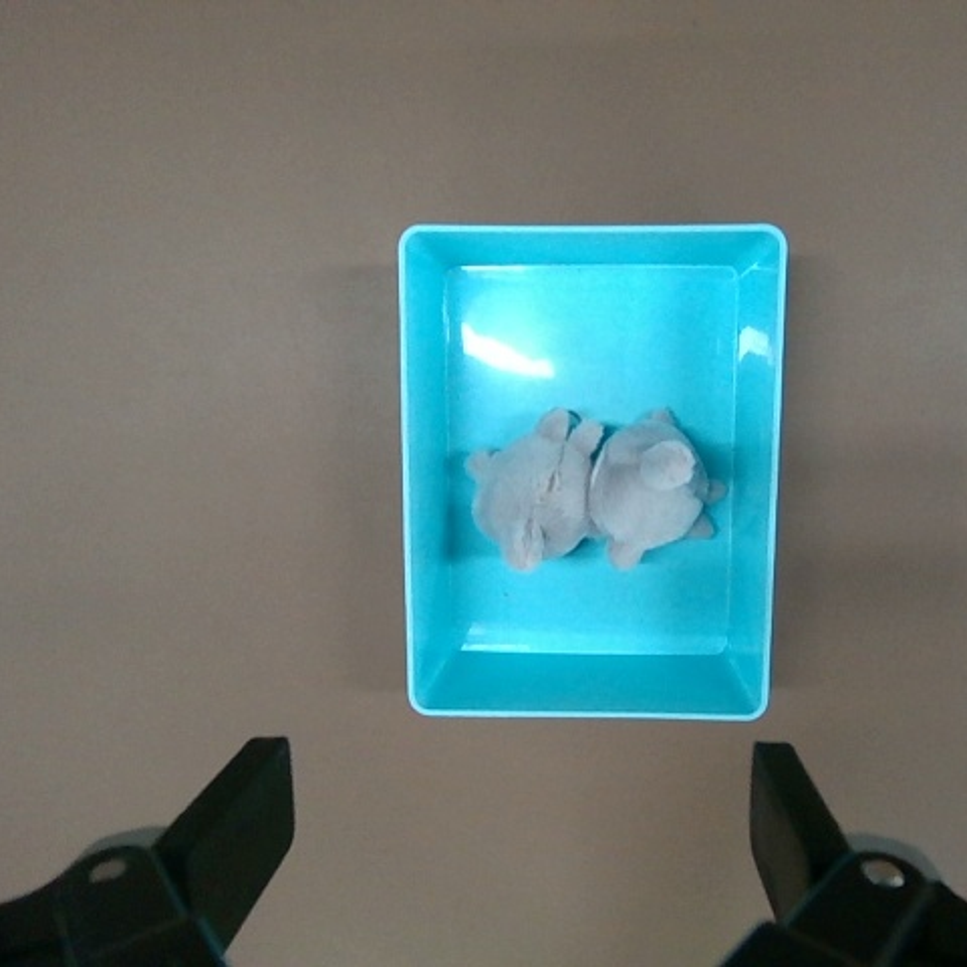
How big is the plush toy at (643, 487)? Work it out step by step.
Real span ≈ 8.4 cm
Endpoints: (614, 434), (672, 540)
Span in pixels = √((672 − 614)² + (540 − 434)²) = 121 px
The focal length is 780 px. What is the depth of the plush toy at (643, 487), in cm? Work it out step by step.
Distance = focal length × real span ÷ span in pixels = 780 × 8.4 ÷ 121 = 54.1 cm
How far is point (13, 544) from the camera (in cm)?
62.0
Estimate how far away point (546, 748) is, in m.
0.632
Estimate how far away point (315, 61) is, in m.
0.567
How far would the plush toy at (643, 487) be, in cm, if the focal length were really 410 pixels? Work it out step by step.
Distance = focal length × real span ÷ span in pixels = 410 × 8.4 ÷ 121 = 28.5 cm
